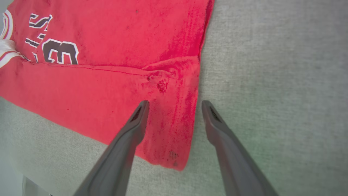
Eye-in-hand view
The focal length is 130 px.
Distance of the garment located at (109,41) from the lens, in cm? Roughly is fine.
approximately 15 cm
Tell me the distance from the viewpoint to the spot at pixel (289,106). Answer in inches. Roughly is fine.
approximately 4 in
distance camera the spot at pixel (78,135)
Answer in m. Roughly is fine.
approximately 0.16 m
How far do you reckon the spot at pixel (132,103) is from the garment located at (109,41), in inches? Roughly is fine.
approximately 3 in
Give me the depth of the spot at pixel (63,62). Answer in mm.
approximately 169 mm
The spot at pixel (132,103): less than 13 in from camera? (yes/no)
yes
